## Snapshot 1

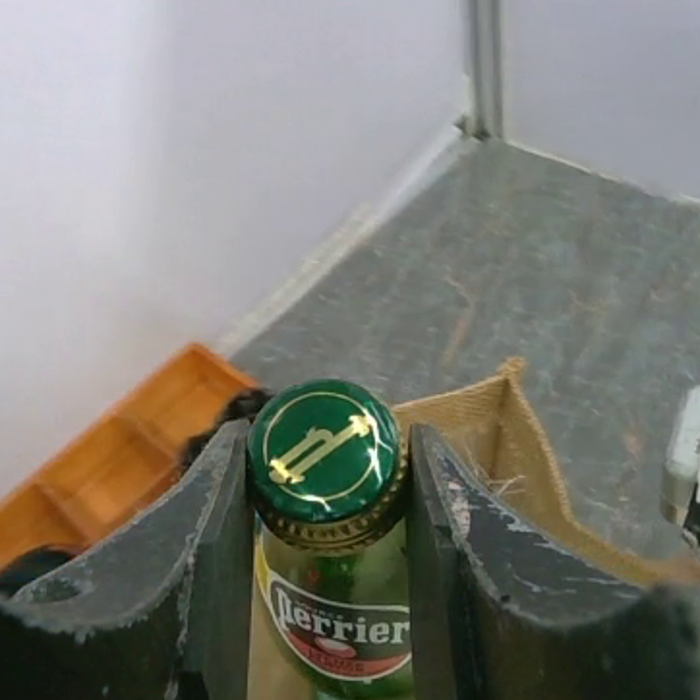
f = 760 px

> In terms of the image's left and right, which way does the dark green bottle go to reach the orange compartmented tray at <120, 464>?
Left
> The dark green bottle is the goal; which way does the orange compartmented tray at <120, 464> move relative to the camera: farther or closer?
Closer
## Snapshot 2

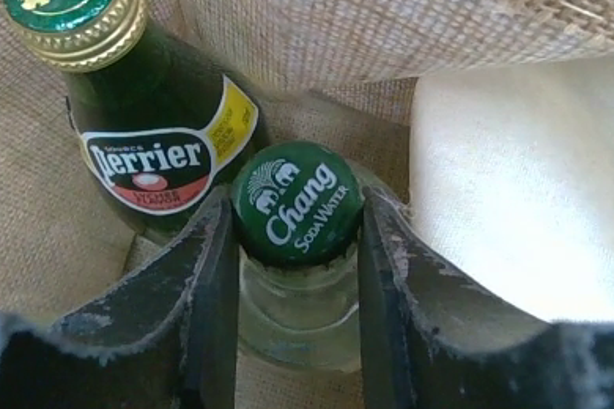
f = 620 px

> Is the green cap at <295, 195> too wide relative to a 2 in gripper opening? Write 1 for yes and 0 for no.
0
